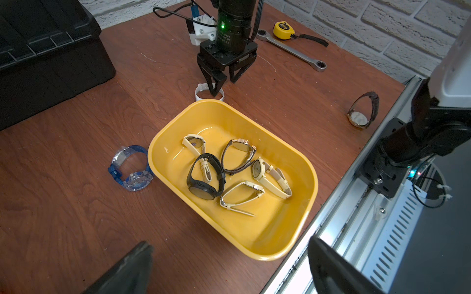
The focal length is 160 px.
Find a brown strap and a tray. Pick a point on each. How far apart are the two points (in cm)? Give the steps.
Brown strap: pixel (239, 154), depth ≈ 32.0 cm
Tray: pixel (267, 228), depth ≈ 26.5 cm
Gap across the image ≈ 11.8 cm
Depth gap = 32.0 - 26.5 = 5.5 cm
Distance = sqrt(gap across the image^2 + depth gap^2) = sqrt(11.8^2 + 5.5^2) = 13.0 cm
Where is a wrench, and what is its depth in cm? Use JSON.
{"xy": [290, 48], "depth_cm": 48.8}
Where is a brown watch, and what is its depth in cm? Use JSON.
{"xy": [363, 110], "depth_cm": 40.3}
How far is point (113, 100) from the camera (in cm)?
36.4
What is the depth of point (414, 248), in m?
0.270
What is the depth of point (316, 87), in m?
0.433
